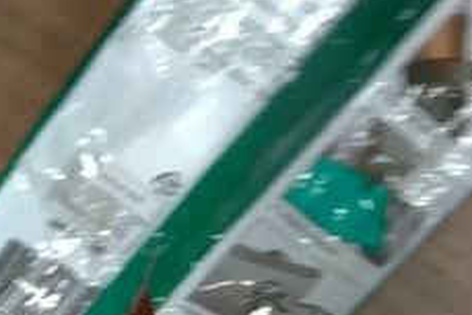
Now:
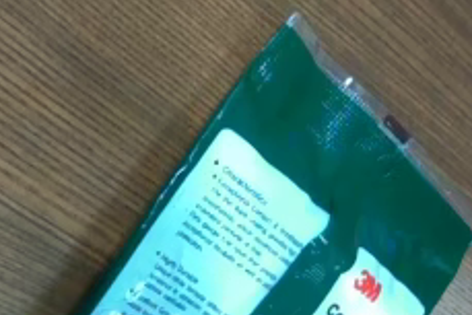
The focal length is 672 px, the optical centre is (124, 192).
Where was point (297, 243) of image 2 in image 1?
out of view
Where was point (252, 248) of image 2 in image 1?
out of view
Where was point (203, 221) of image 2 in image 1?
out of view
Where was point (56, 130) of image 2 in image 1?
out of view
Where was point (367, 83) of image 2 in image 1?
out of view
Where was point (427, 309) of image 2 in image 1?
out of view
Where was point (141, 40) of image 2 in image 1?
out of view
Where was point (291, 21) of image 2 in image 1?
out of view
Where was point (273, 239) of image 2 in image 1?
out of view
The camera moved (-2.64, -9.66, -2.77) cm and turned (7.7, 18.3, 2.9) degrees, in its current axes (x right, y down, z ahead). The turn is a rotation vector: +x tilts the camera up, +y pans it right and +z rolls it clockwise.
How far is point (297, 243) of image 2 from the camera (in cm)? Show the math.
In image 1: out of view, so can't triangulate
Depth ≈ 23.3 cm
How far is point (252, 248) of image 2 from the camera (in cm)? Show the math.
In image 1: out of view, so can't triangulate
Depth ≈ 22.8 cm
